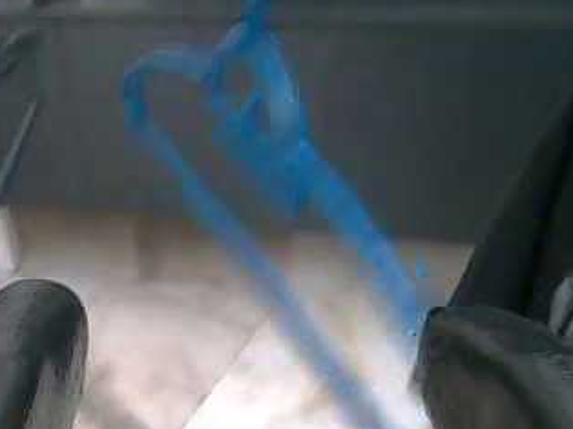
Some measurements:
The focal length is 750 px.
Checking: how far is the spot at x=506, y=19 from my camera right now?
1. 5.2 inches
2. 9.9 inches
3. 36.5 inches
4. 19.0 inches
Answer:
3
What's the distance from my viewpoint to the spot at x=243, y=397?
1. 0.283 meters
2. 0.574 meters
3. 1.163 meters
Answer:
3
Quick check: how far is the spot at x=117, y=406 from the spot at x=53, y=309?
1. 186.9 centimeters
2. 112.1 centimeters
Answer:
2
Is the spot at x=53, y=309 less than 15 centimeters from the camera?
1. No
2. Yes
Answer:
2
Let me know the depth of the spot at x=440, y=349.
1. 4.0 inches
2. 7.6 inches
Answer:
1
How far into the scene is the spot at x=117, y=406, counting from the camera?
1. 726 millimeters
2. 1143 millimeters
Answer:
2
